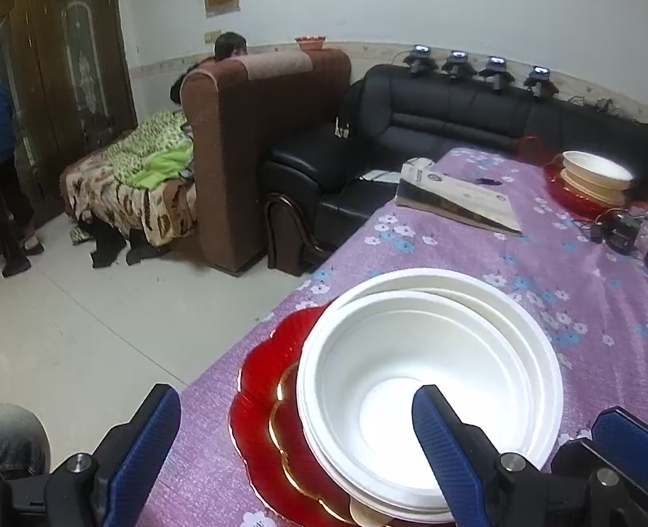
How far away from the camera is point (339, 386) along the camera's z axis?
18.3 centimetres

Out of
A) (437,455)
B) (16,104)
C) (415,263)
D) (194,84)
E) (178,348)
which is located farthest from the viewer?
(16,104)

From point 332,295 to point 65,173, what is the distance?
240.4cm

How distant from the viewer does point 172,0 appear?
1980 mm

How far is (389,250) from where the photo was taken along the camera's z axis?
409 millimetres

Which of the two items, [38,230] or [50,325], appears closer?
[50,325]

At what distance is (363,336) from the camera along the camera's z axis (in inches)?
7.84

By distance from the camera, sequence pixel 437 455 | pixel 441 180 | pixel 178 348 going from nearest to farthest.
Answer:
pixel 437 455
pixel 441 180
pixel 178 348

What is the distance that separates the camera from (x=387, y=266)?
386 millimetres

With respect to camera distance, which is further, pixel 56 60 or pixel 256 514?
pixel 56 60

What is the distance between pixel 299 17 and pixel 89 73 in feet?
5.823

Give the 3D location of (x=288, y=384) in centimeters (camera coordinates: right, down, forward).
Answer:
(-2.2, 7.7, 22.2)

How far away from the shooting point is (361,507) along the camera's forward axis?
145 mm

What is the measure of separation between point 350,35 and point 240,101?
913 mm

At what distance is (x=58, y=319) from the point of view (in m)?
1.334

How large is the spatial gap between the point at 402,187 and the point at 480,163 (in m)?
0.302

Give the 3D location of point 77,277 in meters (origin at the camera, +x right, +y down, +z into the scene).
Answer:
(-1.278, 0.051, 1.579)

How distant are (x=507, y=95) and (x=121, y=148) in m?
2.162

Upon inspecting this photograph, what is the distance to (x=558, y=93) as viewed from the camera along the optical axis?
1281 millimetres

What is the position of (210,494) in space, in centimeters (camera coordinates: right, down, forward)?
(-6.9, 14.3, 18.5)

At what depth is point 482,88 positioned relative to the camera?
135.1cm

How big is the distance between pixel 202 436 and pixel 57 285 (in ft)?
6.101

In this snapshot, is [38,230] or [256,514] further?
[38,230]
